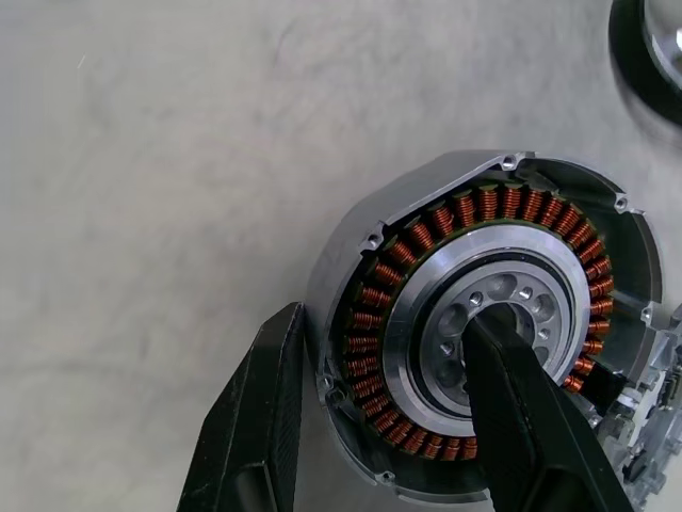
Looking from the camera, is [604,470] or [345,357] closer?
[604,470]

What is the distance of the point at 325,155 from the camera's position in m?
0.124

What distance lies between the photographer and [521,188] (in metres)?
0.094

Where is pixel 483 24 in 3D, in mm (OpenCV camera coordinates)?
(52, -82, 147)

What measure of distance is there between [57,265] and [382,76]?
10.6cm

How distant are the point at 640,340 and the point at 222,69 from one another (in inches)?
5.68

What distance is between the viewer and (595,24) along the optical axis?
167mm

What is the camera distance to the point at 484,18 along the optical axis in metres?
0.147

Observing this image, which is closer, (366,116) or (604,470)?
(604,470)

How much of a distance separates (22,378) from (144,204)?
5.1 cm

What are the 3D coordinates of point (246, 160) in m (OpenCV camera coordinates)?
(-0.025, -0.027, 0.118)

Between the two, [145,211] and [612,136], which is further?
[612,136]

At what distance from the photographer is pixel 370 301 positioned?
0.091 meters

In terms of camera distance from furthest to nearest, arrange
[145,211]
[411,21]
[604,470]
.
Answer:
1. [411,21]
2. [145,211]
3. [604,470]

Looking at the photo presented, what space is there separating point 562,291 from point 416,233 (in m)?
0.041

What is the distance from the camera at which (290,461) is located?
2.91 inches

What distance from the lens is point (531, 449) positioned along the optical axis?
2.43 inches

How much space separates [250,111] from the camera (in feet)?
0.390

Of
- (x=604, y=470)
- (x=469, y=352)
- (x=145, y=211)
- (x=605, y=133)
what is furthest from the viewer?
(x=605, y=133)

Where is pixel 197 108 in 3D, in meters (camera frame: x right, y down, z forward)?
(-0.038, -0.041, 0.115)

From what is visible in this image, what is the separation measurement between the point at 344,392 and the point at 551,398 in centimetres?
4.6

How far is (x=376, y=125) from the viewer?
0.426 feet

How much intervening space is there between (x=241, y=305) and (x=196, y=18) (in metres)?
0.081
